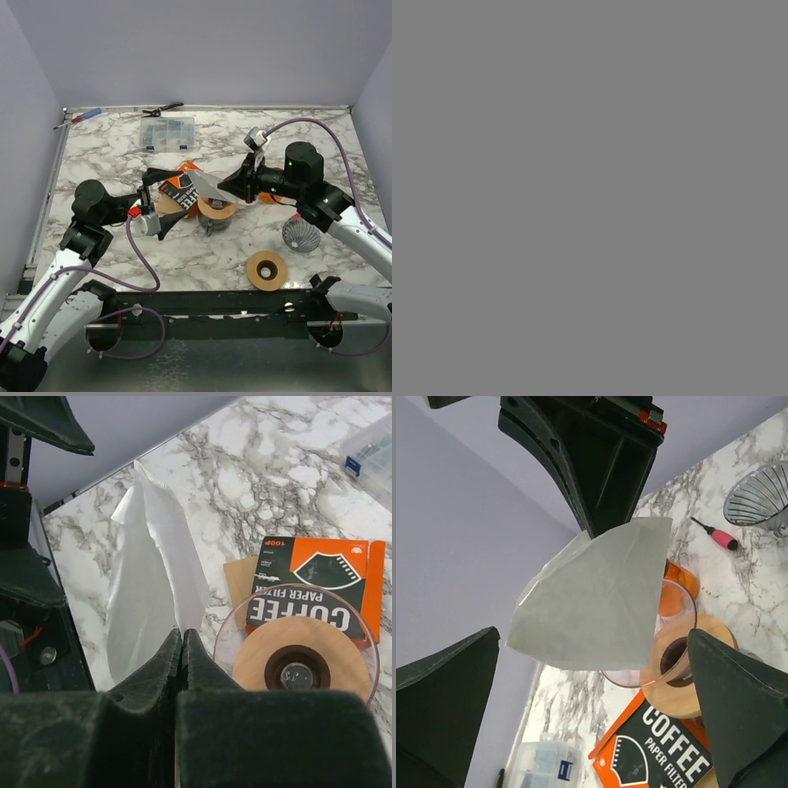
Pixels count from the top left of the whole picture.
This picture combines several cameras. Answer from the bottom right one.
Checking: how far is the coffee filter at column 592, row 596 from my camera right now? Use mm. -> Roughly 195 millimeters.
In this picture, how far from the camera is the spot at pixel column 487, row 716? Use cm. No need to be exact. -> Its depth is about 69 centimeters.
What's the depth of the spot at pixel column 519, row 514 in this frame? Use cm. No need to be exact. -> The camera is 92 centimeters from the spot at pixel column 519, row 514.
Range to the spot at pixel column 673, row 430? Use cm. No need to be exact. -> It's roughly 72 centimeters from the lens.
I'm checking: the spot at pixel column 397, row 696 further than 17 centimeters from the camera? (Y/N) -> N
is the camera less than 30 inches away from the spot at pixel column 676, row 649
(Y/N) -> Y
